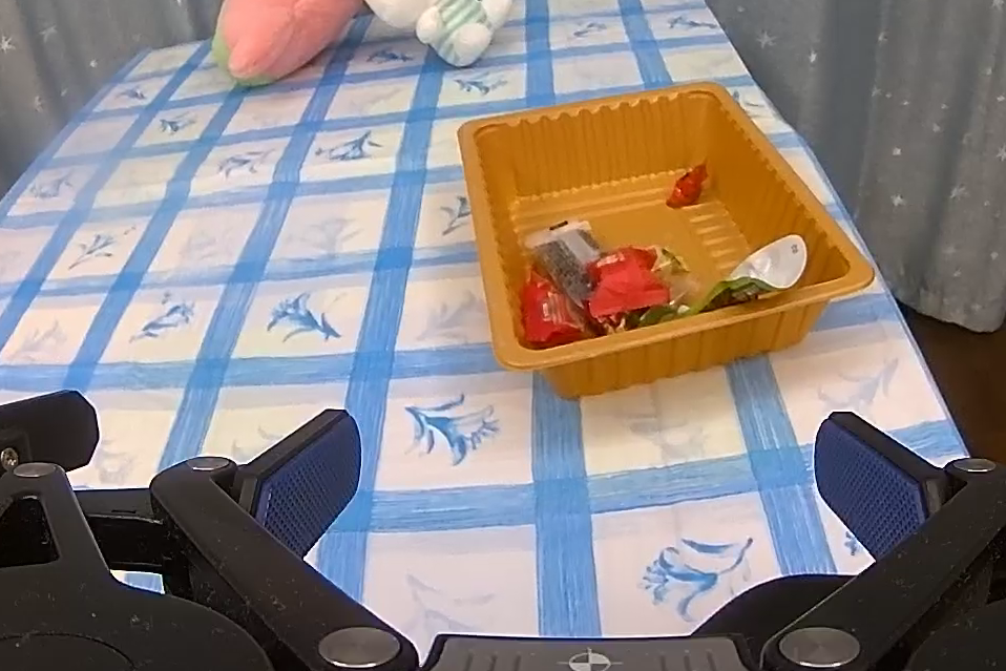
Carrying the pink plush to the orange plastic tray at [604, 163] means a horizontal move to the right in the frame.
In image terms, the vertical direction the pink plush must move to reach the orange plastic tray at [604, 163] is down.
